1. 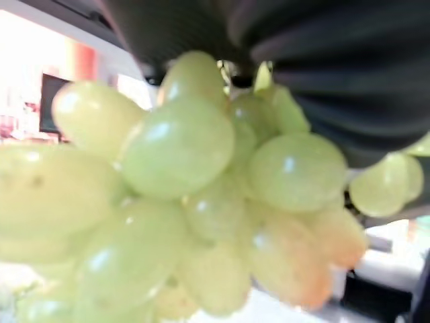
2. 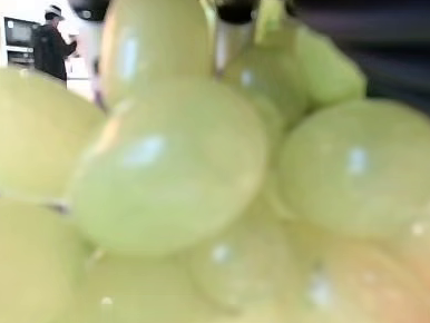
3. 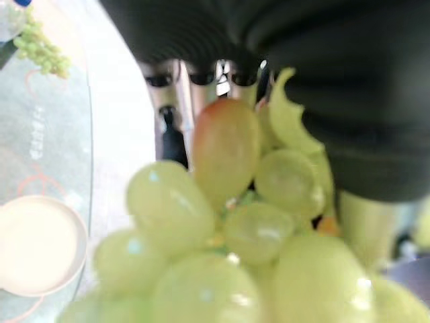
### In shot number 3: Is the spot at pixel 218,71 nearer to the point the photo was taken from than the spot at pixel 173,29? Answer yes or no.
No.

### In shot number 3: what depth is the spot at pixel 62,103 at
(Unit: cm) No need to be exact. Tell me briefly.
Estimated at 61 cm.

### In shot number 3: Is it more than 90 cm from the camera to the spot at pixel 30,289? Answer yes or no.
No.

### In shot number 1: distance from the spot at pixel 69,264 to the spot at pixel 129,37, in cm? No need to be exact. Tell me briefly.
Somewhere around 7 cm.

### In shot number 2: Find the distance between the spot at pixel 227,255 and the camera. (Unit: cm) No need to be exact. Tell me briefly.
About 8 cm.

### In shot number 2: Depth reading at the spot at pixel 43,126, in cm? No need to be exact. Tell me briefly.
7 cm or so.

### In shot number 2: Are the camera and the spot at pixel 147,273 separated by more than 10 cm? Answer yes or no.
No.

